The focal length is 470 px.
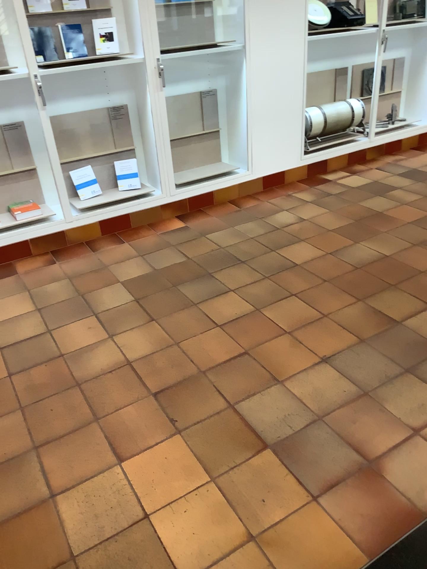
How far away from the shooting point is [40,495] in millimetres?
1634

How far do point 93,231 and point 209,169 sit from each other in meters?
1.23

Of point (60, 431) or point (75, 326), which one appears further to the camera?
point (75, 326)

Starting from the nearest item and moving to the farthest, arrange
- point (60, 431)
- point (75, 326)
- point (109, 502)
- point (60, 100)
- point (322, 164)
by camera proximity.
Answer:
point (109, 502), point (60, 431), point (75, 326), point (60, 100), point (322, 164)

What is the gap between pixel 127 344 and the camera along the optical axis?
2.35m

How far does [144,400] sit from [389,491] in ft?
3.27

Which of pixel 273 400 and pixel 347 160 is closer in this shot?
pixel 273 400

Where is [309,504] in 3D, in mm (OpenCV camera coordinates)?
(316, 739, 1544)

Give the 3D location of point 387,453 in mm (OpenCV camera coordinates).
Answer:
(625, 628, 1694)

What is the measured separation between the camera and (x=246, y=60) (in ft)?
11.8

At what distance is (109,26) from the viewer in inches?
127

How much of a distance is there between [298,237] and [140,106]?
4.80 ft

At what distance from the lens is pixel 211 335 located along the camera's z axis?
2371mm

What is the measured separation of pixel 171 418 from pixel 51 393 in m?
0.57

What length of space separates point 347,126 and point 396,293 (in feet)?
8.45

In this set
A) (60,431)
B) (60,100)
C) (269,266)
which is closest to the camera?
(60,431)

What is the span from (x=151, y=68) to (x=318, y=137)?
1.83 metres

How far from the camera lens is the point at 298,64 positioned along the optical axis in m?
3.87

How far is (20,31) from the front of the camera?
2990mm

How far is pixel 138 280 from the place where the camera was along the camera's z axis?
115 inches

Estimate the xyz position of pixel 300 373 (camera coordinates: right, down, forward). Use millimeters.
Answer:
(389, 421, 2094)

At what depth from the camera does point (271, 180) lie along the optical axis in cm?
423

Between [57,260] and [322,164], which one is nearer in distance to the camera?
[57,260]
